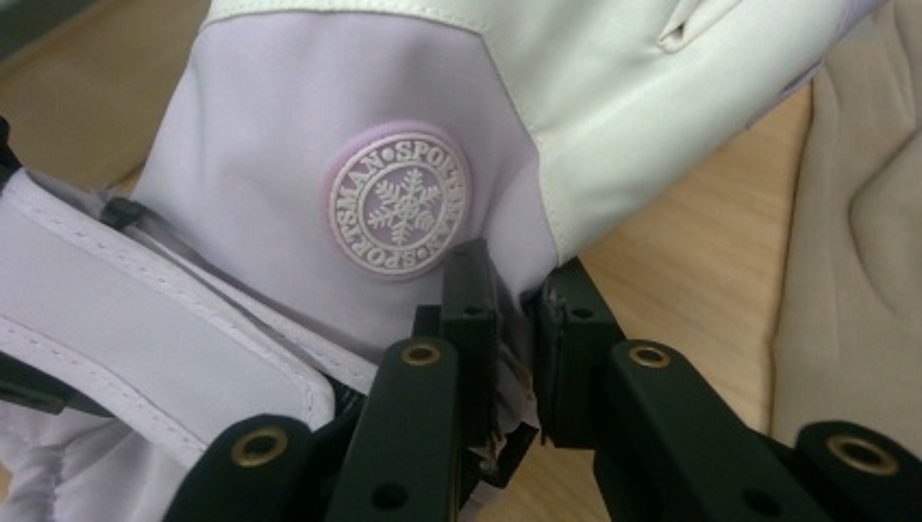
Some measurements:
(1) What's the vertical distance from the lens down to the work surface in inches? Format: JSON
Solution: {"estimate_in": 6.9}
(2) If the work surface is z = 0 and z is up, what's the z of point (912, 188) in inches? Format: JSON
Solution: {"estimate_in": 0.7}
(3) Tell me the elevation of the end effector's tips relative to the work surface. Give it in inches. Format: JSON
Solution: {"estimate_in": 2.9}
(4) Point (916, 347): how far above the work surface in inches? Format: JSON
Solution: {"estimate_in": 0.0}
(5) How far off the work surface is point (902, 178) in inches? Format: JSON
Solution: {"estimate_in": 0.7}
